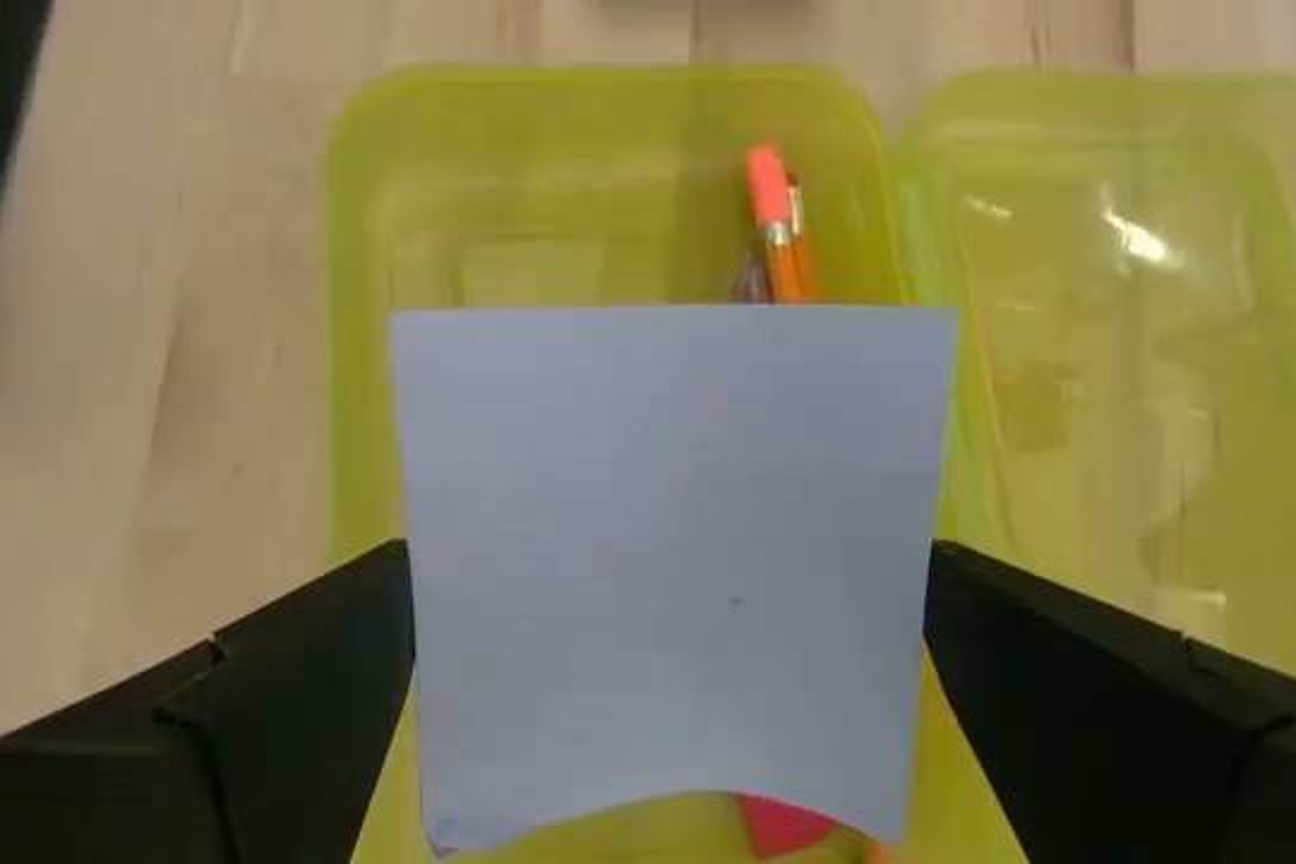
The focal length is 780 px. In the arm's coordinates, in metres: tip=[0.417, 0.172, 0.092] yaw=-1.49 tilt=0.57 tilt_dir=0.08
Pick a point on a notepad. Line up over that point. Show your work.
Notepad: pixel (670, 565)
Spot straight below the gripper: (681, 569)
Gap right in the picture ≈ -0.001 m
Gap up in the picture ≈ 0.000 m
Picture right, in the arm's axes = (cos(yaw), sin(yaw)) = (cos(-1.49), sin(-1.49)) = (0.081, -0.997)
Picture up, in the arm's axes = (-sin(yaw), cos(yaw)) = (0.997, 0.081)
Move = gap right × picture right + gap up × picture up = -0.001 × (0.081, -0.997) + 0.000 × (0.997, 0.081) = (0.000, 0.001) m
Target = tip + move = (0.417, 0.172) + (0.000, 0.001) = (0.417, 0.173) m
Distance to move = √(0.000² + 0.001²) = 0.001 m
Lined up to begin with (within 0.02 m)? 0.001 < 0.02, so yes
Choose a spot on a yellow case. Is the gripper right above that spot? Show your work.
Yellow case: pixel (385, 217)
Spot straight below the gripper: (681, 569)
Gap right in the picture ≈ -0.076 m
Gap up in the picture ≈ 0.104 m
Picture right, in the arm's axes = (cos(yaw), sin(yaw)) = (cos(-1.49), sin(-1.49)) = (0.081, -0.997)
Picture up, in the arm's axes = (-sin(yaw), cos(yaw)) = (0.997, 0.081)
Move = gap right × picture right + gap up × picture up = -0.076 × (0.081, -0.997) + 0.104 × (0.997, 0.081) = (0.098, 0.084) m
Target = tip + move = (0.417, 0.172) + (0.098, 0.084) = (0.515, 0.256) m
Distance to move = √(0.098² + 0.084²) = 0.129 m
Lined up (within 0.02 m)? 0.129 ≥ 0.02, so no
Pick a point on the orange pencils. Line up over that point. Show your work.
Orange pencils: pixel (776, 229)
Spot straight below the gripper: (681, 569)
Gap right in the picture ≈ 0.037 m
Gap up in the picture ≈ 0.098 m
Picture right, in the arm's axes = (cos(yaw), sin(yaw)) = (cos(-1.49), sin(-1.49)) = (0.081, -0.997)
Picture up, in the arm's axes = (-sin(yaw), cos(yaw)) = (0.997, 0.081)
Move = gap right × picture right + gap up × picture up = 0.037 × (0.081, -0.997) + 0.098 × (0.997, 0.081) = (0.101, -0.029) m
Target = tip + move = (0.417, 0.172) + (0.101, -0.029) = (0.518, 0.143) m
Distance to move = √(0.101² + (-0.029)²) = 0.105 m
Lined up to begin with (within 0.02 m)? 0.105 ≥ 0.02, so no
